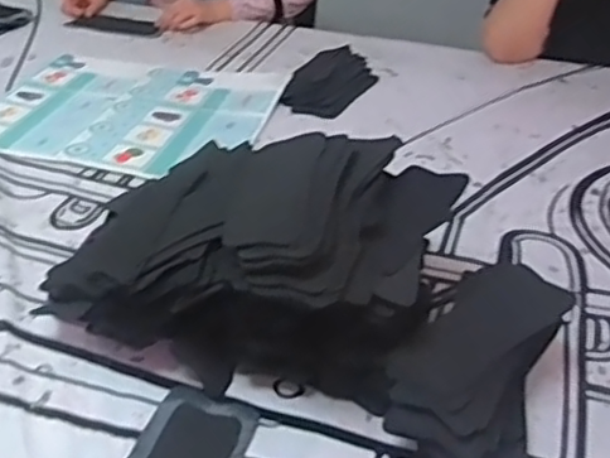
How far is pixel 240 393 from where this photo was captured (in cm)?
77.5

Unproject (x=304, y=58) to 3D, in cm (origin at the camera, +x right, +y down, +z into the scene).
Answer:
(-0.6, -34.5, 154.0)

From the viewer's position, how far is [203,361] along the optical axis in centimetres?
76.0

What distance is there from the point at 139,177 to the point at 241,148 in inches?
12.08

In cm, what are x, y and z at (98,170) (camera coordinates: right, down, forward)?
(-30.9, -8.7, 111.1)

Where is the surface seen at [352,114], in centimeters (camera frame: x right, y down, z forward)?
(7.5, -19.5, 130.0)

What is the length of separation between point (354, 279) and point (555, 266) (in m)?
0.436

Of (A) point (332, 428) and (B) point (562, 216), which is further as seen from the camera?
(B) point (562, 216)

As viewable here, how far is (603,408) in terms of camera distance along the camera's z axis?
804 millimetres

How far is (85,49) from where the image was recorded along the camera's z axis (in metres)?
1.504

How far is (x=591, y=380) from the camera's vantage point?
836mm

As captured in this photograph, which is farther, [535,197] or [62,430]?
[535,197]

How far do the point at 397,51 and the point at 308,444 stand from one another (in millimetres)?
995

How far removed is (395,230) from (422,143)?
0.540m

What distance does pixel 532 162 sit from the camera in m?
1.210

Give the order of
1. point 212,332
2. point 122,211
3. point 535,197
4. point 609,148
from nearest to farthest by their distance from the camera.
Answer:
1. point 212,332
2. point 122,211
3. point 535,197
4. point 609,148

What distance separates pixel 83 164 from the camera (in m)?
1.121

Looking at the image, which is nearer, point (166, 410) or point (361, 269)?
point (361, 269)

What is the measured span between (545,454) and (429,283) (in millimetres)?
255

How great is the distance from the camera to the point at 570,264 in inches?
39.56

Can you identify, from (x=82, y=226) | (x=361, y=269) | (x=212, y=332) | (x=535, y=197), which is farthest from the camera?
(x=535, y=197)

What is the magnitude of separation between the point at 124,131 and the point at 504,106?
2.164 feet

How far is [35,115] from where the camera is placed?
1.260 metres
